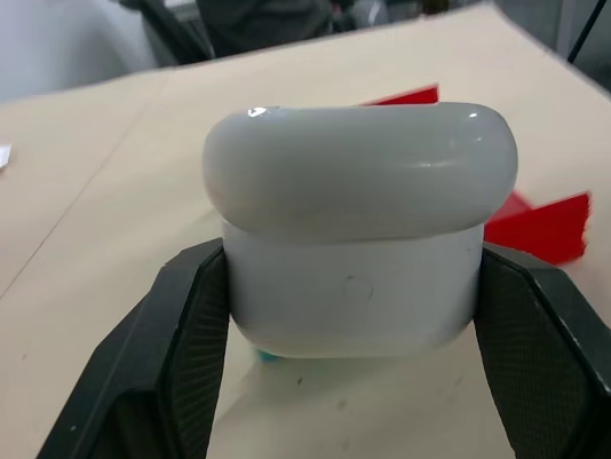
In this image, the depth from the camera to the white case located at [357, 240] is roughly 3 inches.
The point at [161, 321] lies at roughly 3 inches from the camera.
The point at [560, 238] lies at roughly 8 inches from the camera.
